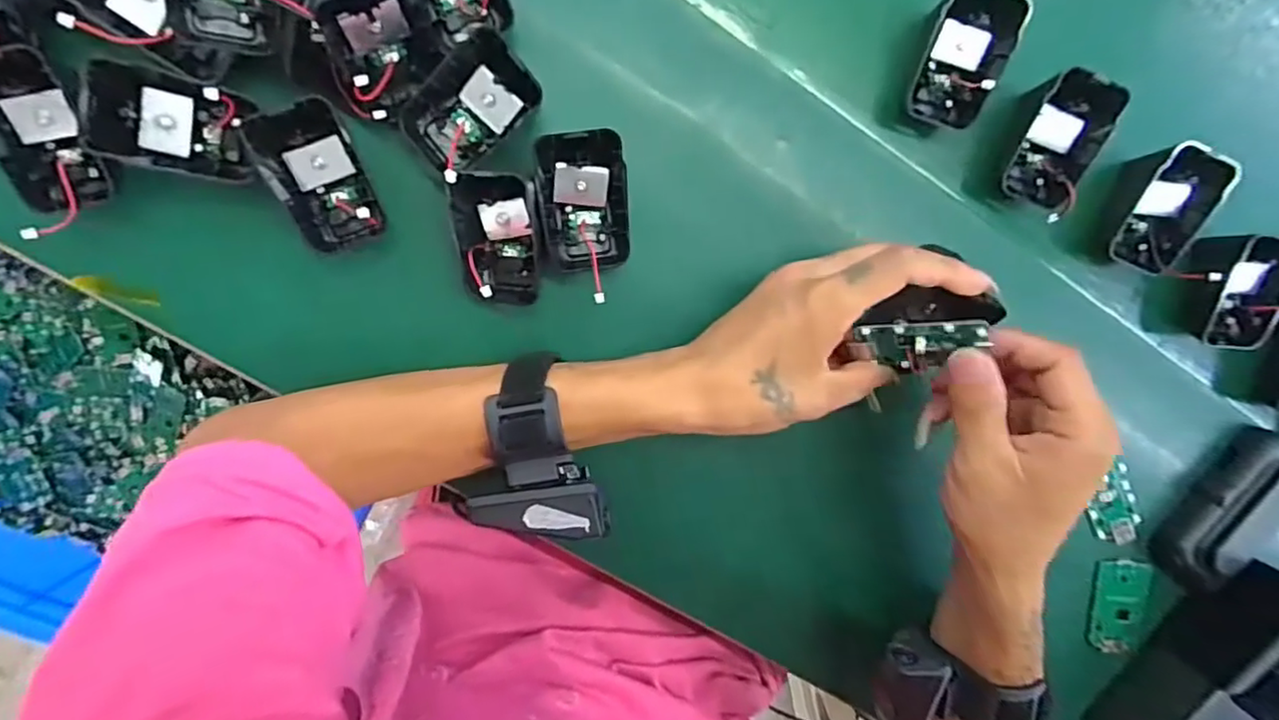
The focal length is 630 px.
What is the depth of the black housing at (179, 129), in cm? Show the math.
Opposite edges: (82, 79), (257, 112)
True size ≈ 8.4 cm
Size in pixels = √((257 − 82)² + (112 − 79)²) = 178 px
Depth = focal length × true size / size in pixels = 630 × 8.4 / 178 = 29.7 cm
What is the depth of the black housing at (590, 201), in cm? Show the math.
Opposite edges: (577, 131), (583, 270)
True size ≈ 7.2 cm
Size in pixels = √((583 − 577)² + (270 − 131)²) = 139 px
Depth = focal length × true size / size in pixels = 630 × 7.2 / 139 = 32.6 cm
